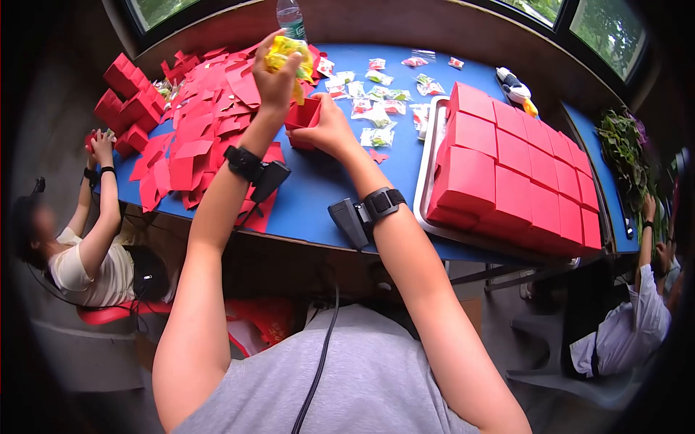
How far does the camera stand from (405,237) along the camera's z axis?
0.269 m

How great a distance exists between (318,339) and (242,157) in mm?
255

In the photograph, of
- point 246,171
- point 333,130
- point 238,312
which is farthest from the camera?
point 238,312

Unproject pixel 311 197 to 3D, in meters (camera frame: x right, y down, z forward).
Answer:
(-0.064, -0.015, 0.362)

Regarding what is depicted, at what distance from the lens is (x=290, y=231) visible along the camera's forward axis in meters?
0.338

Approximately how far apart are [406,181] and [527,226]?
206mm

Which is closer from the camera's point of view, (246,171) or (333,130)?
(246,171)

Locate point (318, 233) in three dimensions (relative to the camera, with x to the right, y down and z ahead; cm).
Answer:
(-4.9, 4.1, 33.5)

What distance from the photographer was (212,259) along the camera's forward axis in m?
0.252

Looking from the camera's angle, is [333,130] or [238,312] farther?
[238,312]

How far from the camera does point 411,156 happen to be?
1.240 feet

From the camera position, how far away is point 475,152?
0.260m

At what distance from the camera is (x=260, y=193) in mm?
317

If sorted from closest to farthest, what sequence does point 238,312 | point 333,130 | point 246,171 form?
point 246,171
point 333,130
point 238,312

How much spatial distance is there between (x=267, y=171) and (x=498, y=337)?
4.656 ft

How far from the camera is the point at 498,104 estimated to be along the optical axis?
29.8 centimetres

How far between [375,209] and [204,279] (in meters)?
0.231

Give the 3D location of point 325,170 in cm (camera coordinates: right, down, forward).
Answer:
(-4.4, -6.2, 38.3)

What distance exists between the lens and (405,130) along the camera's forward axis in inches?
15.52

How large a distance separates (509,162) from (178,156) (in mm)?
597

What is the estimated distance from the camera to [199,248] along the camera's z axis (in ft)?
0.807

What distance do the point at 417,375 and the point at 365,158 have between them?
28.6 centimetres
